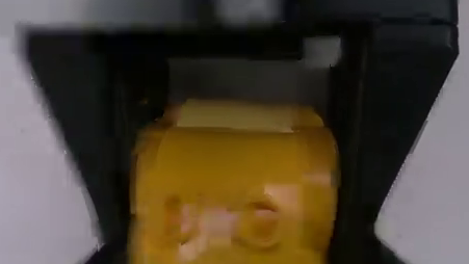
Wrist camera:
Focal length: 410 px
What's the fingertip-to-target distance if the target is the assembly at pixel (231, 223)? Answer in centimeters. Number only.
1.6
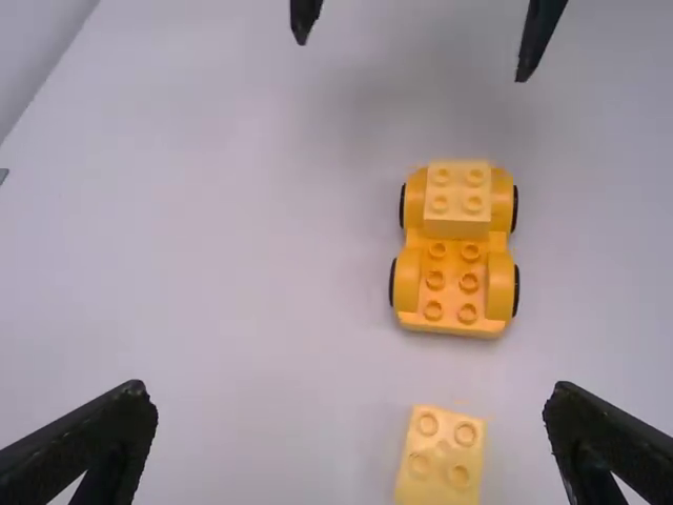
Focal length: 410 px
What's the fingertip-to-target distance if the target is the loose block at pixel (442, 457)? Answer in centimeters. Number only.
9.6
